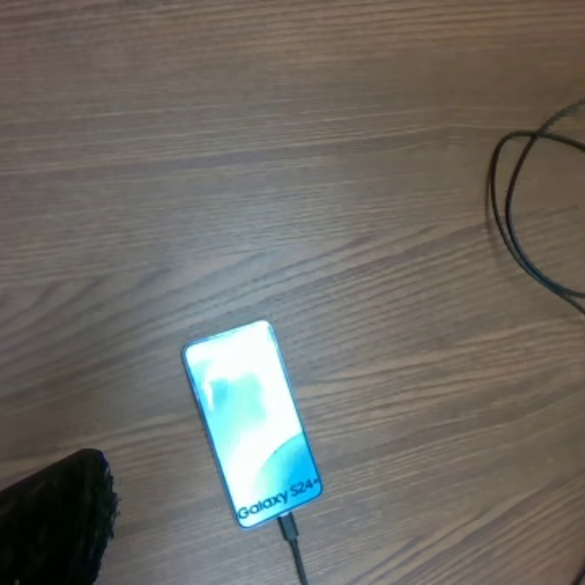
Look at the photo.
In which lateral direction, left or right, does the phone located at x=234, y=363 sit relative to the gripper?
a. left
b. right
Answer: a
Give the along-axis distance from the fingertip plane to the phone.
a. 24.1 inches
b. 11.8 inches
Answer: b
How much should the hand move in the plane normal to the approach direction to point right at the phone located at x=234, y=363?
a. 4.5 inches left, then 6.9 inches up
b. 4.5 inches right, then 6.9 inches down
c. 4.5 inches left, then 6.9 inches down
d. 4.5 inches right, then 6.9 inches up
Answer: c
